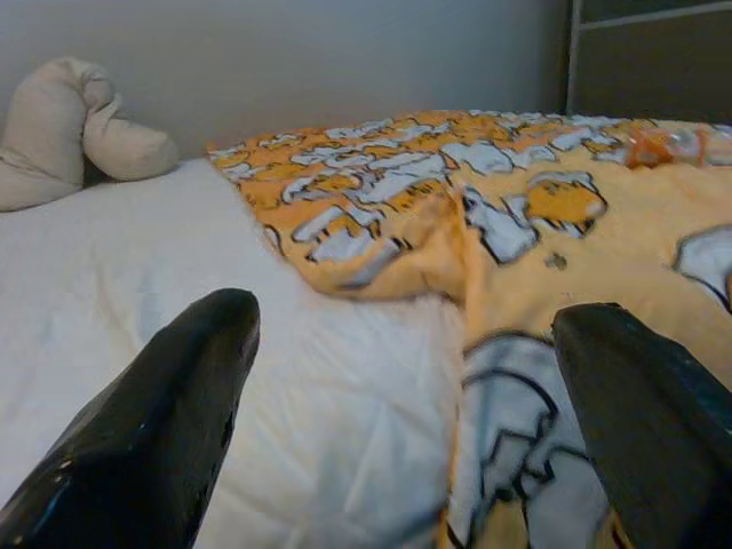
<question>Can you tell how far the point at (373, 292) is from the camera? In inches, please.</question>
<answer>17.8</answer>
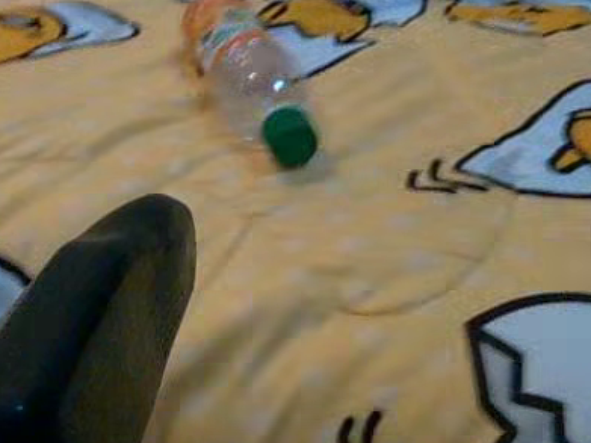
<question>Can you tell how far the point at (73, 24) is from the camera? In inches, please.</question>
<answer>20.4</answer>
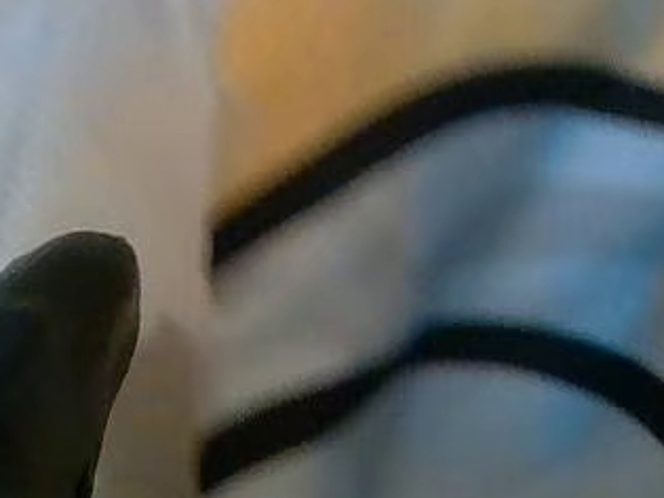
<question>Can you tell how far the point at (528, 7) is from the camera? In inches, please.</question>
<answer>3.9</answer>
